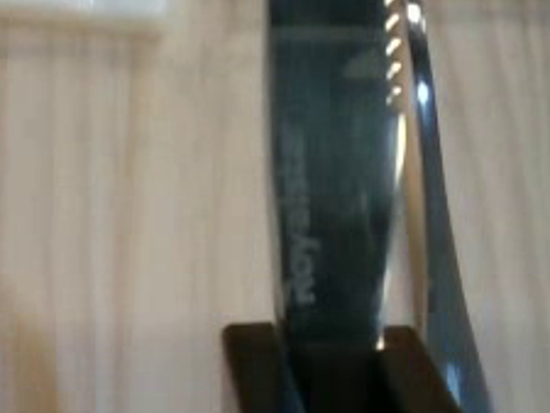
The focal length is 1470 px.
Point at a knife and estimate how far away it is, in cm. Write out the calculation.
Location: (336, 150)
Edge pixels: (268, 25), (388, 21)
Size in pixels = √((388 - 268)² + (25 - 21)²) = 120 px
Real size ≈ 1.3 cm
Depth = focal length · real size / size in pixels = 1470 · 1.3 / 120 = 15.9 cm
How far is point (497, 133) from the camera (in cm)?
43.9
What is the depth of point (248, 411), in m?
0.15
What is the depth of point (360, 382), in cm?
17.0
